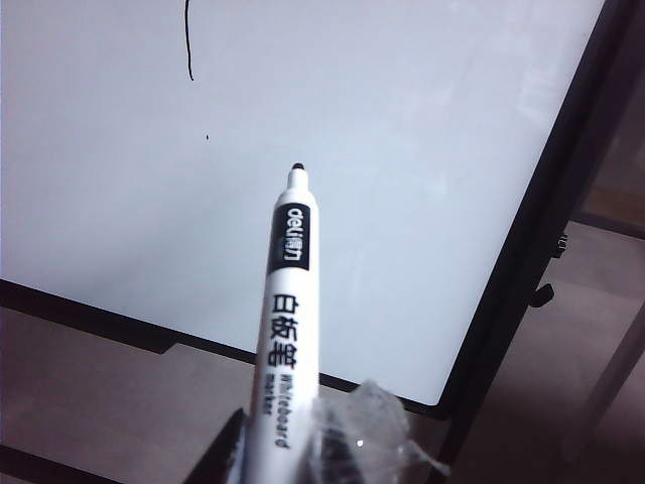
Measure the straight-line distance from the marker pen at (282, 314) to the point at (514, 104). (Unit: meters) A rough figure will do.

0.32

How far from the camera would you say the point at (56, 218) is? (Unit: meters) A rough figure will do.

0.50

